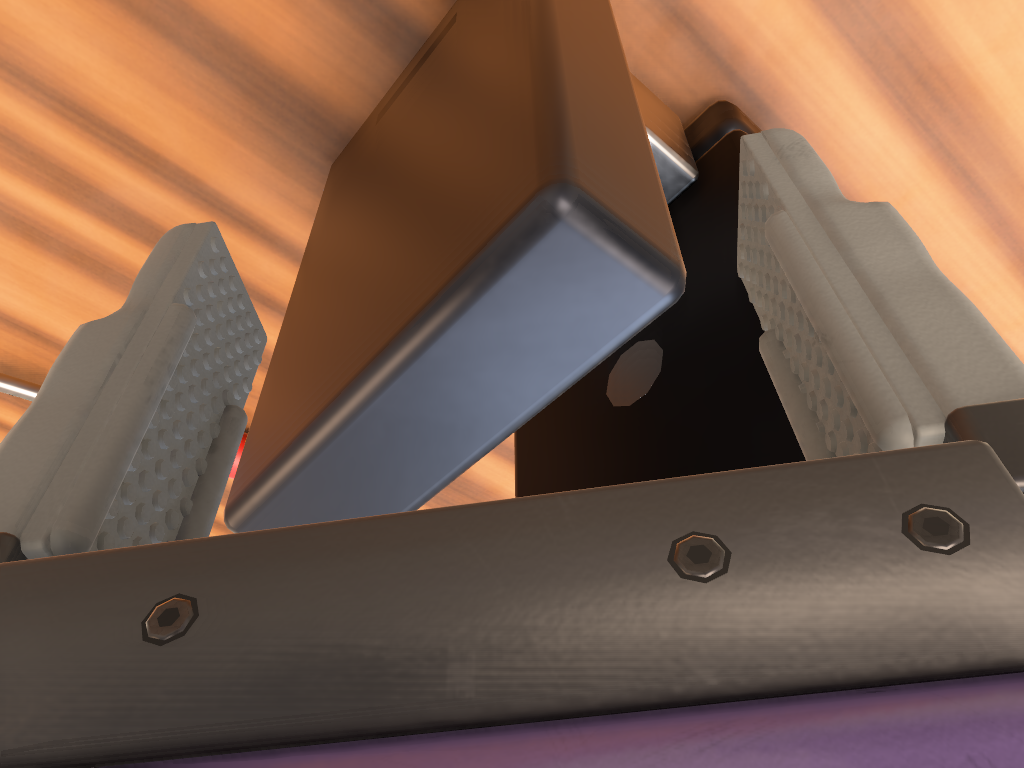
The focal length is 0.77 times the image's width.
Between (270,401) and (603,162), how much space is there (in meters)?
0.124

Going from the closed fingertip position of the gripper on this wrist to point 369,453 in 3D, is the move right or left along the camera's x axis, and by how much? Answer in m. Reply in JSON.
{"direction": "left", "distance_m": 0.030}

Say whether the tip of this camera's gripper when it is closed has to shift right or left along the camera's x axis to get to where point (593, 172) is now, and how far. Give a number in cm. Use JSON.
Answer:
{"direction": "right", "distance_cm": 2.2}

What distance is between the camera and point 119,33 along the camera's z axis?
1.045 feet

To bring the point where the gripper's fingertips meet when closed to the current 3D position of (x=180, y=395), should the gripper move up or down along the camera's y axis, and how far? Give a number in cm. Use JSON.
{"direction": "down", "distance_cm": 2.8}

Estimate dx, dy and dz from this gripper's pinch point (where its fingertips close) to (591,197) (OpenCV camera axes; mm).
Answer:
(20, -9, 0)

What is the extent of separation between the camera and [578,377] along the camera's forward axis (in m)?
0.178

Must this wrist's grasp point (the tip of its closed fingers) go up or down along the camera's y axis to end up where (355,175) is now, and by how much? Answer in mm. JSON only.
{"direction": "up", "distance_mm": 52}

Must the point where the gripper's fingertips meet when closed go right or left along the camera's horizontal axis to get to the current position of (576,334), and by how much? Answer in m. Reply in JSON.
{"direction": "right", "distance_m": 0.019}

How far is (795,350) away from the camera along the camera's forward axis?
0.120 metres

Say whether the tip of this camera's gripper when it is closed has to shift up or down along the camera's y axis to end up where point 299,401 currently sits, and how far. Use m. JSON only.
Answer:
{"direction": "down", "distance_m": 0.031}

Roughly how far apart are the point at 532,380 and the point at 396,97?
17.7 centimetres

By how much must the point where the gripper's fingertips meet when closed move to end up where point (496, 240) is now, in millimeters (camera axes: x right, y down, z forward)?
(2, -2, 4)

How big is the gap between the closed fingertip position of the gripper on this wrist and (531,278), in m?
0.013

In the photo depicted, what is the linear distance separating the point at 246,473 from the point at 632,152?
0.431ft

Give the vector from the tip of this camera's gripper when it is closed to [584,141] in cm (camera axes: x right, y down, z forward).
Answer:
(2.0, -2.4, 1.5)

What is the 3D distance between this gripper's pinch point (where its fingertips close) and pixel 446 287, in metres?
0.017

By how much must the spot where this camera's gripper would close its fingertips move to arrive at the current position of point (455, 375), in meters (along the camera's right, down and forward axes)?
(-0.007, 0.025, 0.025)

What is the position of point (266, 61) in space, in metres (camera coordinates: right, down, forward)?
(-0.101, -0.133, 0.327)

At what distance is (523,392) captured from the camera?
0.180 metres
